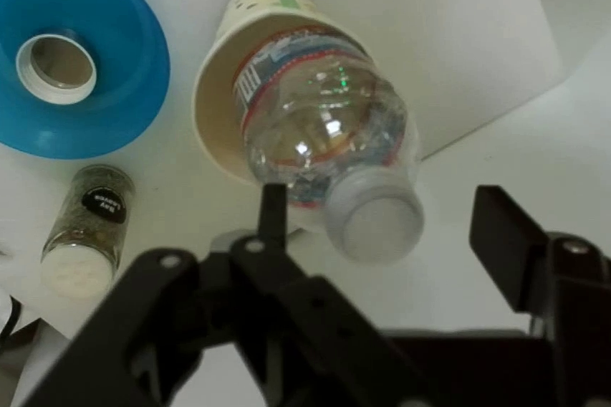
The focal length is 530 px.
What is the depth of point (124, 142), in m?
0.310
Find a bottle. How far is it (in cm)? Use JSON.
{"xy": [315, 104], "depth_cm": 17.9}
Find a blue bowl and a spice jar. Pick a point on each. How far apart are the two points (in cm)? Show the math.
Blue bowl: pixel (129, 94), depth ≈ 32.2 cm
Spice jar: pixel (89, 223), depth ≈ 31.0 cm
Difference in the image plane ≈ 8.0 cm
Depth difference = 32.2 − 31.0 = 1.2 cm
Distance = √(difference in the image plane² + depth difference²) = √(8.0² + 1.2²) = 8.1 cm
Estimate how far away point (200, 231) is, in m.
0.403
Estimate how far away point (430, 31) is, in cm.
33.7
